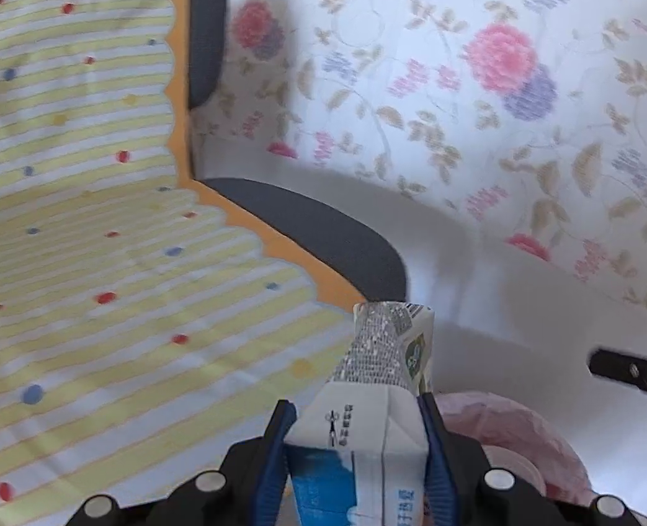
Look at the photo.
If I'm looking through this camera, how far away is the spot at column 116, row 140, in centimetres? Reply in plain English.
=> In this image, the depth of the spot at column 116, row 140 is roughly 40.1 cm.
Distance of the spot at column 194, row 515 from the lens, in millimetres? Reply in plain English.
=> Measured from the camera, the spot at column 194, row 515 is 59 mm away.
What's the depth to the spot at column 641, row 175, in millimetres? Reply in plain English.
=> The camera is separated from the spot at column 641, row 175 by 392 mm.
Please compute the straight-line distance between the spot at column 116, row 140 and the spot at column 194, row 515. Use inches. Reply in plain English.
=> The straight-line distance between the spot at column 116, row 140 and the spot at column 194, row 515 is 18.0 in.
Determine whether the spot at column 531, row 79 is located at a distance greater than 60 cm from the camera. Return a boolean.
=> false
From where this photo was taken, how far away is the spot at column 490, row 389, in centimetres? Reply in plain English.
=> Looking through the camera, the spot at column 490, row 389 is about 66.5 cm away.
